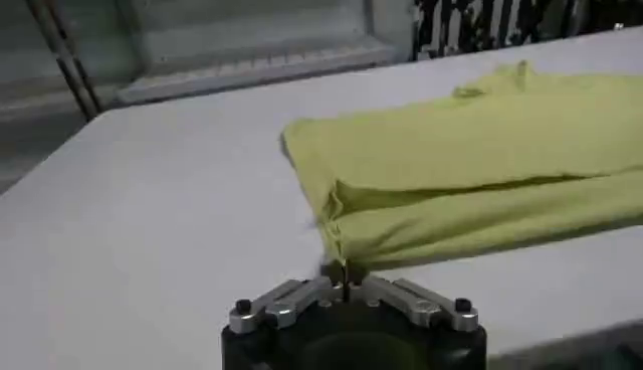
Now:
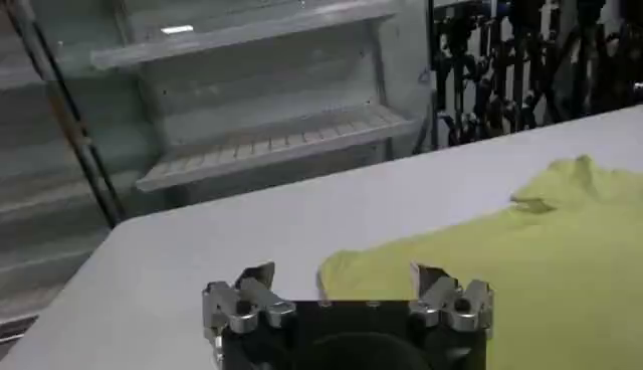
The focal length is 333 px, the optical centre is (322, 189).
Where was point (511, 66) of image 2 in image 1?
[500, 2]
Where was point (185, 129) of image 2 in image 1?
[168, 46]
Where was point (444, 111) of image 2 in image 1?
[430, 44]
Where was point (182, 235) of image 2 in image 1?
[160, 117]
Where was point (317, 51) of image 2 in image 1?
out of view
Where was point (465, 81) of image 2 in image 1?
[452, 11]
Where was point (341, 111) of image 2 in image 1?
[326, 37]
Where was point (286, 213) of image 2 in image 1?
[257, 102]
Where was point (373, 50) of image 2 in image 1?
out of view
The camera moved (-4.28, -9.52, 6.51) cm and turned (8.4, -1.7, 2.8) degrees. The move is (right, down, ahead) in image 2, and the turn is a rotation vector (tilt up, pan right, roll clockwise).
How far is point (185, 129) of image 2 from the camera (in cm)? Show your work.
In image 1: (168, 46)
Lens distortion: small
Corrected for the turn = (168, 46) rotated by (-8.4, 1.7, -2.8) degrees = (182, 109)
Disparity in y = 109 - 129 = -20 px
Pixels from centre = 109 - 189 = -80 px
Depth = (focal length * move down - pixels from centre * move ahead) / disparity = (333 * (-9.52) - (-80) * 6.51) / (-20) = (-3170.16 - (-520.8)) / (-20) = -2649.36 / (-20) = 132.5 cm
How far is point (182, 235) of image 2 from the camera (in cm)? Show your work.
In image 1: (160, 117)
Lens distortion: small
Corrected for the turn = (160, 117) rotated by (-8.4, 1.7, -2.8) degrees = (173, 175)
Disparity in y = 175 - 235 = -60 px
Pixels from centre = 175 - 189 = -14 px
Depth = (focal length * move down - pixels from centre * move ahead) / disparity = (333 * (-9.52) - (-14) * 6.51) / (-60) = (-3170.16 - (-91.14)) / (-60) = -3079.02 / (-60) = 51.3 cm
